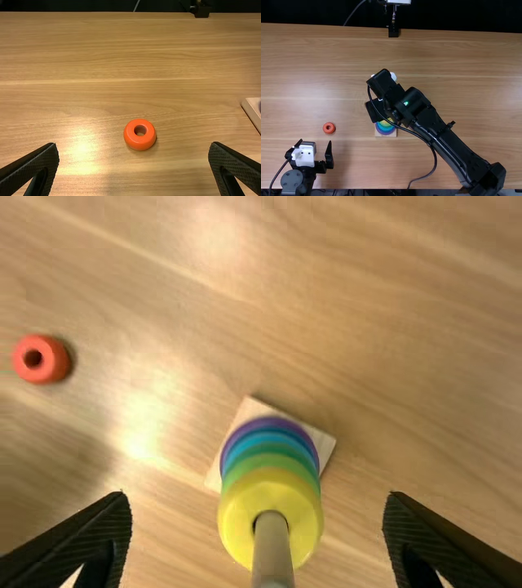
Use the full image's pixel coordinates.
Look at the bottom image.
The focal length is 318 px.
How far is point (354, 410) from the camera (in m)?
0.276
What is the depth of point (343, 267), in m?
0.271
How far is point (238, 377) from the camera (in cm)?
27.9
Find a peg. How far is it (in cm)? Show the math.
Location: (273, 552)
Opposite edges: (254, 549), (290, 549)
Size in pixels = 290 - 254 = 36 px
True size: about 1.4 cm
Distance = focal length * true size / size in pixels = 318 * 1.4 / 36 = 12.4 cm
